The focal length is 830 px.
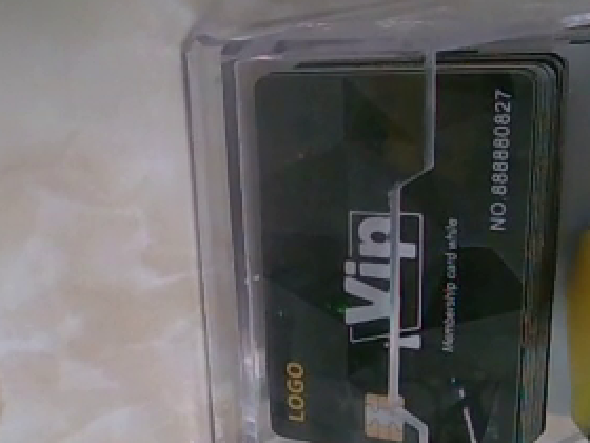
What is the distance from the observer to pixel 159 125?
168mm

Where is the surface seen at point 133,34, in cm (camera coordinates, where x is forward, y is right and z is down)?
(15.9, -3.1, -3.6)

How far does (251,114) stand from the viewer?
0.18 meters

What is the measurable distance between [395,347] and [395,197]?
0.03 m

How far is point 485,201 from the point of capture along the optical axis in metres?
0.17

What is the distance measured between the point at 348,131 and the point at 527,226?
0.04m

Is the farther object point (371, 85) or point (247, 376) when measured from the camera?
point (247, 376)

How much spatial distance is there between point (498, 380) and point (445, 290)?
2.2 centimetres

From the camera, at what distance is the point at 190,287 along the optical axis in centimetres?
18.3

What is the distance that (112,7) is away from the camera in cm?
15.4

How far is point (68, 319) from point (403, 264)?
0.07 m

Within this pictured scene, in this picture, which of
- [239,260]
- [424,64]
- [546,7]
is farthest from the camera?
[546,7]

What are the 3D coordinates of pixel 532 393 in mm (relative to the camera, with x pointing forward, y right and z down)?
(181, 48, 36)

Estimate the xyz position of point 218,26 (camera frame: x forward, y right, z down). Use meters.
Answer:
(0.175, -0.016, -0.041)

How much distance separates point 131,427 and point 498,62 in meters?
0.10

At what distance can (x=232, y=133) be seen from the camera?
185 millimetres

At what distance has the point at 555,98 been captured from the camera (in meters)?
0.17

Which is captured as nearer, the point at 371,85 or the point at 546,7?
the point at 371,85

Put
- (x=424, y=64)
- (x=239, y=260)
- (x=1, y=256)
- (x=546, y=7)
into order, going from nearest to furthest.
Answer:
(x=1, y=256), (x=424, y=64), (x=239, y=260), (x=546, y=7)

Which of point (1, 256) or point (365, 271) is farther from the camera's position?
point (365, 271)

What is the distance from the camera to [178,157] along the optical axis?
0.17 m

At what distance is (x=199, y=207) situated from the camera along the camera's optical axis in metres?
0.18

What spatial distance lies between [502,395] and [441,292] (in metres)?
0.03
